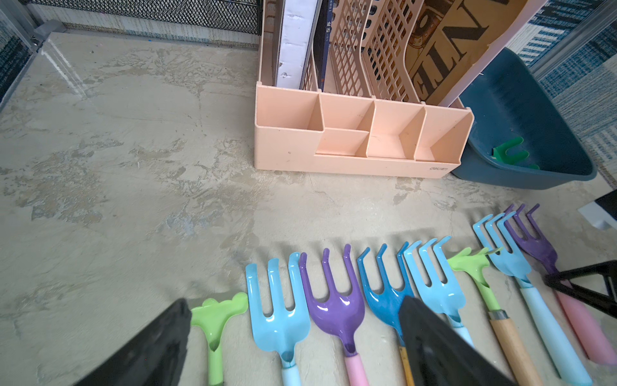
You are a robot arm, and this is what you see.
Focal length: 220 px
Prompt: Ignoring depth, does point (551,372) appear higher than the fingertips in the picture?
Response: no

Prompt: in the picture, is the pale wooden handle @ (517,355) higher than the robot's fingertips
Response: no

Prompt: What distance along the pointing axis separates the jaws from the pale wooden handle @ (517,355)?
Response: 3.3in

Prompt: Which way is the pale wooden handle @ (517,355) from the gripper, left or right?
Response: right

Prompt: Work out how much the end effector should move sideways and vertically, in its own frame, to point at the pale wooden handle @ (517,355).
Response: right 10.3in, down 7.8in

